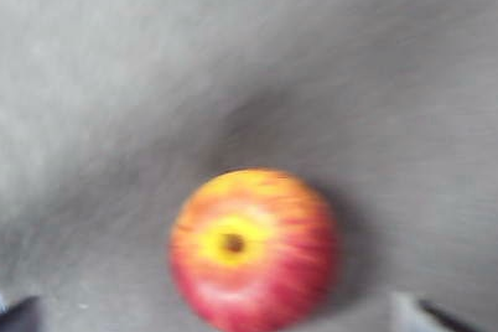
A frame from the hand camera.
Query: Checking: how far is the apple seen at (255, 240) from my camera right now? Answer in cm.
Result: 23.2 cm
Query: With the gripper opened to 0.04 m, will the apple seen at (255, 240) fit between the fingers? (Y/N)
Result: N
